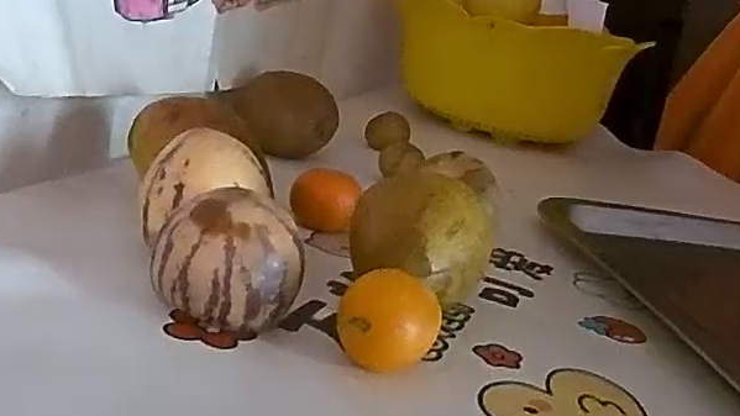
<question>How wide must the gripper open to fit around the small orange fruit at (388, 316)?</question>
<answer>roughly 3.3 cm</answer>
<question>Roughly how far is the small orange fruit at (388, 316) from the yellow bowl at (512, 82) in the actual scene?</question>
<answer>Roughly 42.0 cm.</answer>
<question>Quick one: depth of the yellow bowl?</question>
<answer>I'd say 64.7 cm.</answer>
